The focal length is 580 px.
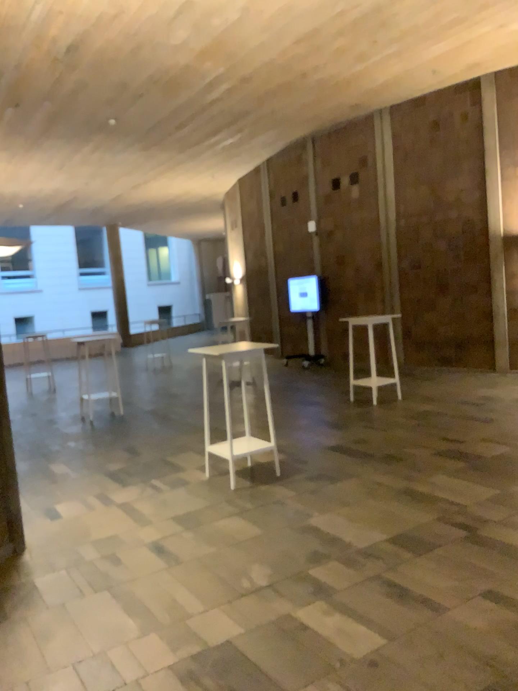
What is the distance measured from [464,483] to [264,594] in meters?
2.12

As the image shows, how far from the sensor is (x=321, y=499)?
4.41m

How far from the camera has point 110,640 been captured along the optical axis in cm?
283

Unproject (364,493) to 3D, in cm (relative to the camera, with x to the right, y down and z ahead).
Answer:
(81, 119, 445)

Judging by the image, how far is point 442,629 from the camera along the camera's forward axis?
2672mm

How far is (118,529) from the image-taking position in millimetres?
4168

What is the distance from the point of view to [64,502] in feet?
15.8

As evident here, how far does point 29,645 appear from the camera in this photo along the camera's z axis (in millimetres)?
2840

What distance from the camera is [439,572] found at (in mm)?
3186

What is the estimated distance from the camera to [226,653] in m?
2.63

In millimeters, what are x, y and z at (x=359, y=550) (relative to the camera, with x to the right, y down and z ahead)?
(611, 1286, 3514)

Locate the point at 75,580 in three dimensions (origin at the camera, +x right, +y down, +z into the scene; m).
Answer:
(-1.09, 1.44, 3.46)

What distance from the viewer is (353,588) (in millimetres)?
3090

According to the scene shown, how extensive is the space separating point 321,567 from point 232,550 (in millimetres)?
613
